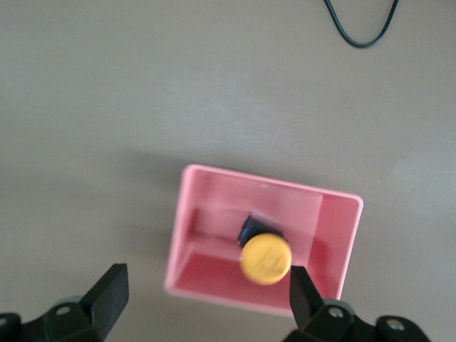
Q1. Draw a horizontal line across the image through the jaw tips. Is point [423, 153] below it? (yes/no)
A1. no

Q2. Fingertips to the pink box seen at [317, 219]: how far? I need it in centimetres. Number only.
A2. 16.3

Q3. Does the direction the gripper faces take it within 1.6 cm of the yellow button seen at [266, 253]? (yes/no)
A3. no

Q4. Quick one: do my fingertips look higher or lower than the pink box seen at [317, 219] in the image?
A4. lower

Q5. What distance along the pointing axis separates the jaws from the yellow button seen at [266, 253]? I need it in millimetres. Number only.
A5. 47

